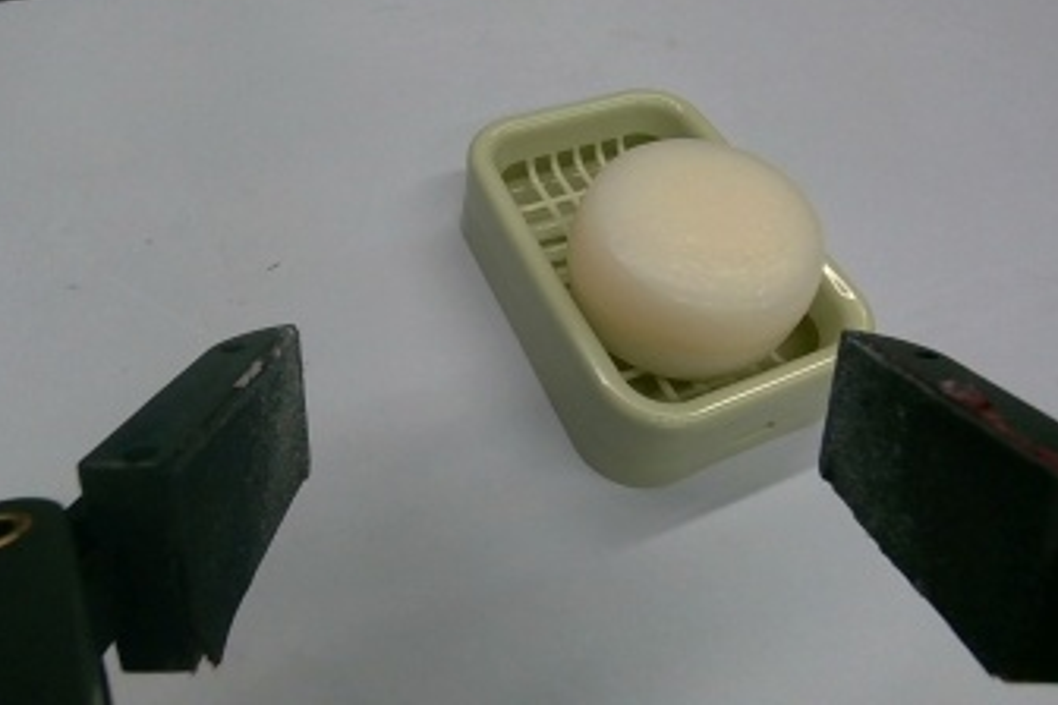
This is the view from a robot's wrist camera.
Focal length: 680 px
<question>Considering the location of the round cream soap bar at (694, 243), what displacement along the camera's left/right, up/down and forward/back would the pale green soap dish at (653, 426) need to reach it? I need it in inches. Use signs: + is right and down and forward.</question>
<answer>[+0.5, -1.8, +0.2]</answer>
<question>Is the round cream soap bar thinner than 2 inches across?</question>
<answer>No.</answer>
